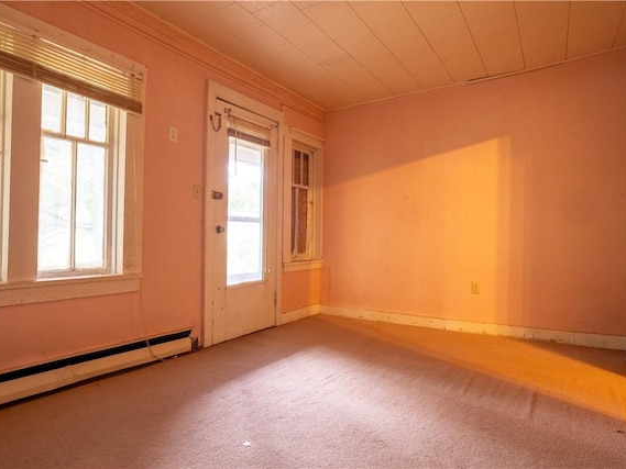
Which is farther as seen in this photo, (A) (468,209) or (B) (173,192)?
(A) (468,209)

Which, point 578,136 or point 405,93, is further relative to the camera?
point 405,93

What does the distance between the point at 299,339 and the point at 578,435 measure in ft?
6.87

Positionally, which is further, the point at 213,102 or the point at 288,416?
the point at 213,102

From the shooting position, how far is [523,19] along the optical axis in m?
2.71

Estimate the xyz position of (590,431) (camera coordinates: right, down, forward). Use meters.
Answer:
(1.31, 0.93, 1.83)

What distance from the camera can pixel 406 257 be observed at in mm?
4100

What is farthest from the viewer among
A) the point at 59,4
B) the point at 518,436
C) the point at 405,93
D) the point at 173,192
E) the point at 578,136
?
the point at 405,93

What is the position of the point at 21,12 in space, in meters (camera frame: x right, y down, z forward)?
(-1.56, -1.19, 2.00)

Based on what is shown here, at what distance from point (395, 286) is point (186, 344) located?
2.26 metres

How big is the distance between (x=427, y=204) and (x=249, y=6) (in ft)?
8.19

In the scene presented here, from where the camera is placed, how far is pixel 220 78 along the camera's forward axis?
10.6ft

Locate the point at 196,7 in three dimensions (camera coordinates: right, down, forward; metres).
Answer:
(-0.78, -1.51, 2.52)

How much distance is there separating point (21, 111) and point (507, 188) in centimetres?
374

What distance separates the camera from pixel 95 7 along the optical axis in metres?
2.32

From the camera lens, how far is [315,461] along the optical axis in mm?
1541

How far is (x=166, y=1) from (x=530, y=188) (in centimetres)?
329

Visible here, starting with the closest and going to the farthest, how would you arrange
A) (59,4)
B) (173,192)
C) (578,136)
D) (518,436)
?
(518,436), (59,4), (173,192), (578,136)

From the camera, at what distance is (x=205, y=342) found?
3073 mm

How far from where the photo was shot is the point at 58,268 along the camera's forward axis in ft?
7.44

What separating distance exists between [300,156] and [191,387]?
9.45 feet

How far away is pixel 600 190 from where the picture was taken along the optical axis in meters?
3.24

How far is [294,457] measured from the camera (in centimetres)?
157
